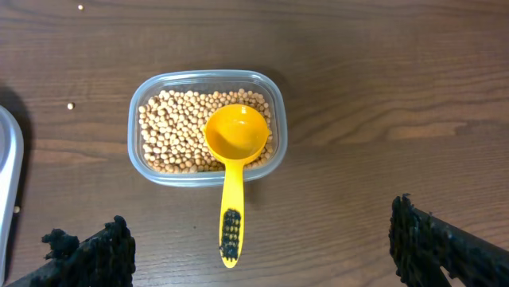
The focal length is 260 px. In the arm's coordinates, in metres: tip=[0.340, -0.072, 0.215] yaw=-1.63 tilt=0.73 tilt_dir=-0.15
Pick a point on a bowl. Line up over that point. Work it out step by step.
Bowl: at (209, 80)
Going straight down, the gripper lands at: (239, 228)
Gap right in the picture ≈ -0.036 m
Gap up in the picture ≈ 0.153 m
Picture right, in the arm's axes = (cos(yaw), sin(yaw)) = (cos(-1.63), sin(-1.63)) = (-0.059, -0.998)
Picture up, in the arm's axes = (-sin(yaw), cos(yaw)) = (0.998, -0.059)
Move = gap right × picture right + gap up × picture up = -0.036 × (-0.059, -0.998) + 0.153 × (0.998, -0.059) = (0.155, 0.027) m
New position = tip + move = (0.340, -0.072) + (0.155, 0.027) = (0.495, -0.045) m
Distance to move = √(0.155² + 0.027²) = 0.157 m
Lined up before moving (within 0.02 m)? 0.157 ≥ 0.02, so no
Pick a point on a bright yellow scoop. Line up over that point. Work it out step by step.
Bright yellow scoop: at (235, 131)
Going straight down, the gripper lands at: (239, 228)
Gap right in the picture ≈ -0.006 m
Gap up in the picture ≈ 0.099 m
Picture right, in the arm's axes = (cos(yaw), sin(yaw)) = (cos(-1.63), sin(-1.63)) = (-0.059, -0.998)
Picture up, in the arm's axes = (-sin(yaw), cos(yaw)) = (0.998, -0.059)
Move = gap right × picture right + gap up × picture up = -0.006 × (-0.059, -0.998) + 0.099 × (0.998, -0.059) = (0.099, 0.000) m
New position = tip + move = (0.340, -0.072) + (0.099, 0.000) = (0.439, -0.072) m
Distance to move = √(0.099² + 0.000²) = 0.099 m
Lined up before moving (within 0.02 m)? 0.099 ≥ 0.02, so no
